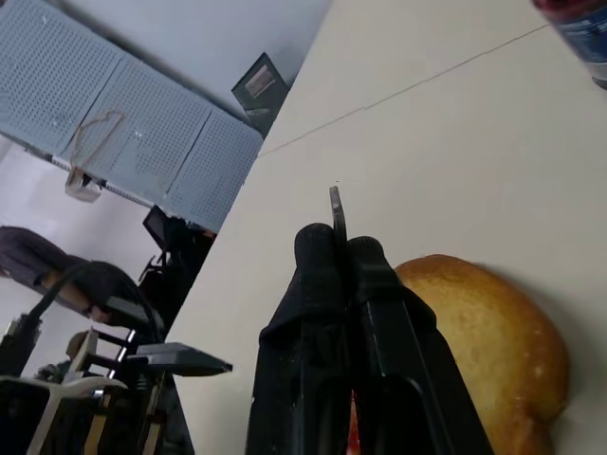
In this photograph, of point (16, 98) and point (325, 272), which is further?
point (16, 98)

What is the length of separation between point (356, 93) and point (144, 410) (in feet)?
1.270

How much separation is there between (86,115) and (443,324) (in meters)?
1.504

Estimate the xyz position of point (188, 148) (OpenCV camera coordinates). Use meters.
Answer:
(-0.448, -0.322, 1.501)

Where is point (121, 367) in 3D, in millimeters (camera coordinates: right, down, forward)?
(-110, 86, 229)

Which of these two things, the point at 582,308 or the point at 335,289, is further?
the point at 582,308

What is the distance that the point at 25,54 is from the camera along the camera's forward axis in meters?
1.231

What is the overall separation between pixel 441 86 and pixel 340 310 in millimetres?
289

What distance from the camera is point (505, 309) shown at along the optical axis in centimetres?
14.9

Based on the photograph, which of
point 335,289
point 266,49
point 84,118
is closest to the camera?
point 335,289

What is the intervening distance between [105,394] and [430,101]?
310 millimetres

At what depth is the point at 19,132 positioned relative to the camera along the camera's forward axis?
125.1cm

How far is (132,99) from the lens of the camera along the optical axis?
138.5 cm

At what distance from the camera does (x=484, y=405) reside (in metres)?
0.136

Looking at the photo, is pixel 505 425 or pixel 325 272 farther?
pixel 505 425

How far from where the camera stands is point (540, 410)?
13.0cm

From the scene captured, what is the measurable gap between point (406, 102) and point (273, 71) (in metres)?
0.788

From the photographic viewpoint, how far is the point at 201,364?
200 millimetres

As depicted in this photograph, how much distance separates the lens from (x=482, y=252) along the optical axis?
0.191 meters

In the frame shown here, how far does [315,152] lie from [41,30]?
1.308m

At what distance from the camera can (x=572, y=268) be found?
15.1 cm

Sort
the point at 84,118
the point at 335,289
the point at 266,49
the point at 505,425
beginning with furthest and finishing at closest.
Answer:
1. the point at 84,118
2. the point at 266,49
3. the point at 505,425
4. the point at 335,289

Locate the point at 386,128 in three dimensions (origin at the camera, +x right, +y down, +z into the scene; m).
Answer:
(0.080, -0.092, 0.345)
